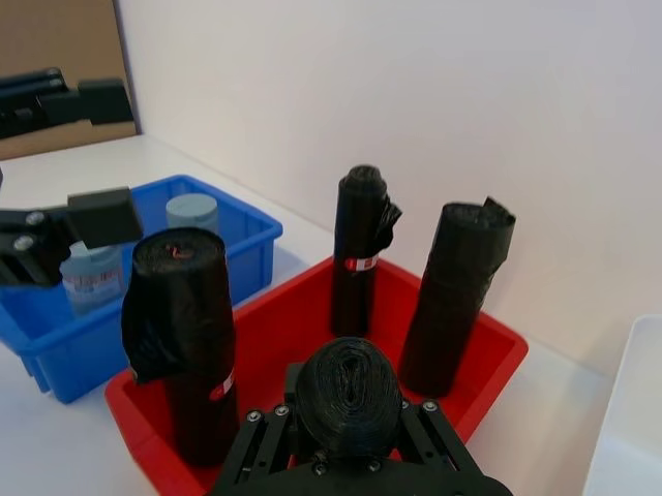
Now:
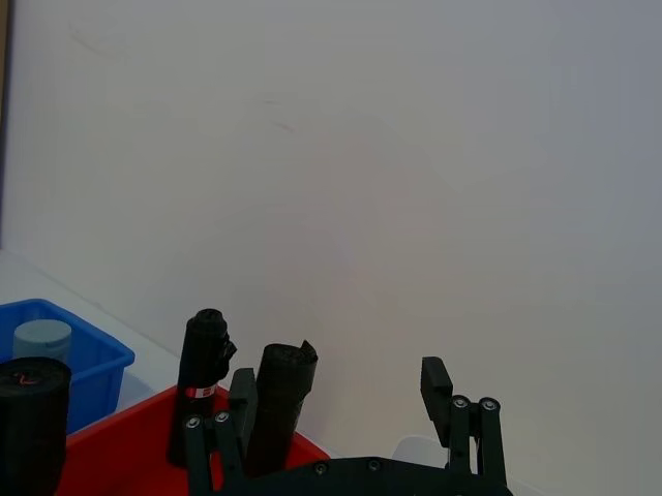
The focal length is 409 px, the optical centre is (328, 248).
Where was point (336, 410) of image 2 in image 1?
[514, 282]
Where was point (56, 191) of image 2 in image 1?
[176, 62]
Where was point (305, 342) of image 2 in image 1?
[489, 200]
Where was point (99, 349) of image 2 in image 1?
[247, 222]
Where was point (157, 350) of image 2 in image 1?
[301, 222]
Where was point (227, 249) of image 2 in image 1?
[368, 97]
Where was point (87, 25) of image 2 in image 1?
out of view
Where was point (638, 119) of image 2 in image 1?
out of view
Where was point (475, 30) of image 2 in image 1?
out of view
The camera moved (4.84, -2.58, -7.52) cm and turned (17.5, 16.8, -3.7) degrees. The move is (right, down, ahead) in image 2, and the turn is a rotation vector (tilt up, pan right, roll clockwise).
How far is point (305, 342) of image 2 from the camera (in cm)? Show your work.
Match in image 1: (489, 200)
Lens distortion: small
With the camera's turn undone = (489, 200) rotated by (-17.5, -16.8, 3.7) degrees = (361, 332)
Parallax in x = 361 - 305 = 56 px
Pixels from centre = 361 - 328 = 33 px
Depth = (focal length · move right - pixels from centre · move ahead) / parallax = (409 · 4.84 - 33 · (-7.52)) / 56 = (1979.56 - (-248.16)) / 56 = 2227.72 / 56 = 39.8 cm
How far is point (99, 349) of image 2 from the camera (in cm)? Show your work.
Match in image 1: (247, 222)
Lens distortion: small
With the camera's turn undone = (247, 222) rotated by (-17.5, -16.8, 3.7) degrees = (103, 344)
Parallax in y = 344 - 349 = -5 px, too small to triangulate
Depth by eye ≈ 46.0 cm
